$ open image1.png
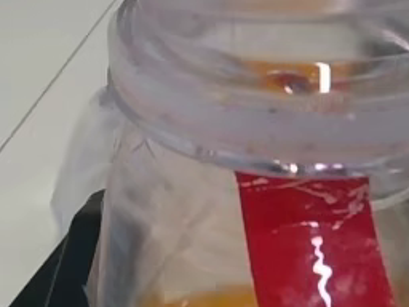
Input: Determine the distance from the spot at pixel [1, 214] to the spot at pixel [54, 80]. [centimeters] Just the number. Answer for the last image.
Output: 14.0
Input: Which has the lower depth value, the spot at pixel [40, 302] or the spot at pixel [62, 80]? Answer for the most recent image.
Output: spot at pixel [40, 302]
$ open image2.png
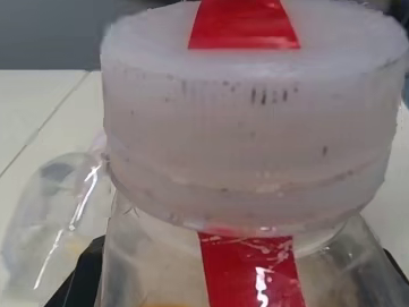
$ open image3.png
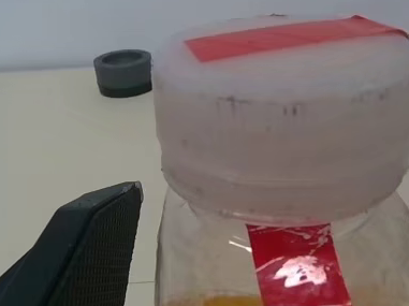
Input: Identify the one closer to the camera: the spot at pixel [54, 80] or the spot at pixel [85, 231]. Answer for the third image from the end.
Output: spot at pixel [85, 231]
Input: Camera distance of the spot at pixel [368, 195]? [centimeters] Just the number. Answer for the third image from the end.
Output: 6.3
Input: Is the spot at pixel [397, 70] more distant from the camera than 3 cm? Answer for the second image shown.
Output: Yes.
